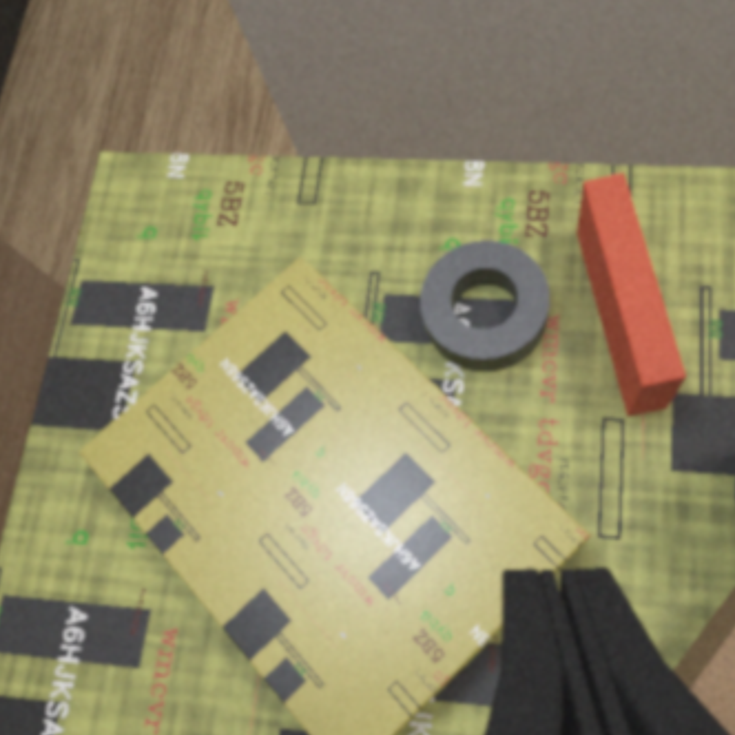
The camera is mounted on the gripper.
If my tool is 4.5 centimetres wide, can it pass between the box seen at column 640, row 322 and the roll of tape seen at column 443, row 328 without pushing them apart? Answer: no
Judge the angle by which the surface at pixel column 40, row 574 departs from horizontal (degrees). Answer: 0 deg
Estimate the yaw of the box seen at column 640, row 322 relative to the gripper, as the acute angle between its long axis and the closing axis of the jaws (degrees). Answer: 80 deg
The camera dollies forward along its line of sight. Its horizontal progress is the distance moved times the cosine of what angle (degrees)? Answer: 67 deg
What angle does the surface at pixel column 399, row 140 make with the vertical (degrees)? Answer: 0 deg
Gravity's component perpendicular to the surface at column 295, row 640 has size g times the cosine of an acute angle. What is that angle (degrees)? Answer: 0 deg
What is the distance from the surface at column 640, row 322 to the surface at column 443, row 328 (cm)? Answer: 9.1 centimetres
